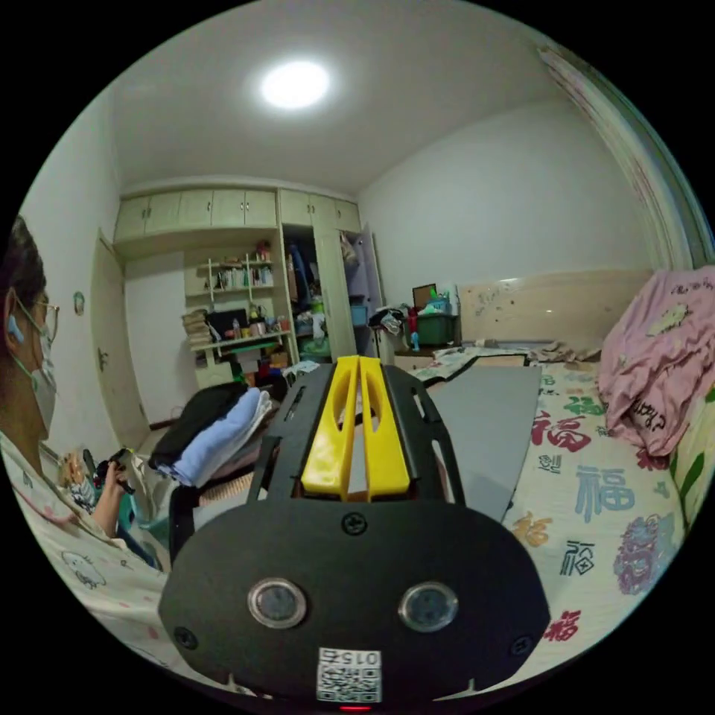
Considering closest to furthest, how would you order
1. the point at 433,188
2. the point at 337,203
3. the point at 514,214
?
the point at 514,214 → the point at 433,188 → the point at 337,203

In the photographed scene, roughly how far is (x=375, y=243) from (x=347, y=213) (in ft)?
3.483

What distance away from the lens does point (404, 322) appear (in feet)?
11.698

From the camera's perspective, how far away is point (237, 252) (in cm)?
375.8

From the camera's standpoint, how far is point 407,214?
11.500 ft

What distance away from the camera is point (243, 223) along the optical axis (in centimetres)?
313.7

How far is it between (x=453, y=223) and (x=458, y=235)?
10.15 inches

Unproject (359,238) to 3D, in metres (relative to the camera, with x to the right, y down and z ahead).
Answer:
(0.118, -2.971, 4.506)

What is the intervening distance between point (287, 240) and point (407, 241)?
8.080 feet

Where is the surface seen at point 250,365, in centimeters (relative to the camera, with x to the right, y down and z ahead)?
(-201.3, 2.4, 380.6)

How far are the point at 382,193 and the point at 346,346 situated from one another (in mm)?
3589

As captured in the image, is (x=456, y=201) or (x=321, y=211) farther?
(x=321, y=211)

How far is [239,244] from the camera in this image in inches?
145.02

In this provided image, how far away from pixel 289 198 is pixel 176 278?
2790 mm

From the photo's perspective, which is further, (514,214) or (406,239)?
(406,239)

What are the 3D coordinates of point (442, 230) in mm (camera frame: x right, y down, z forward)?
(1534, -2333, 3085)

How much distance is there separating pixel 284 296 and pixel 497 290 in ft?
11.921

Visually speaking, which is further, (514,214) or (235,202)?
(235,202)

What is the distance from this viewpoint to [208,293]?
11.269 feet

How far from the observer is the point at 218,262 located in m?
3.554

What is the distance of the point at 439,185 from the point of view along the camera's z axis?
280.6 cm

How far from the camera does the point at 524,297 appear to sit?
2.238 m

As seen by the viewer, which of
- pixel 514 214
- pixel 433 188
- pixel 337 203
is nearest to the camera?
pixel 514 214
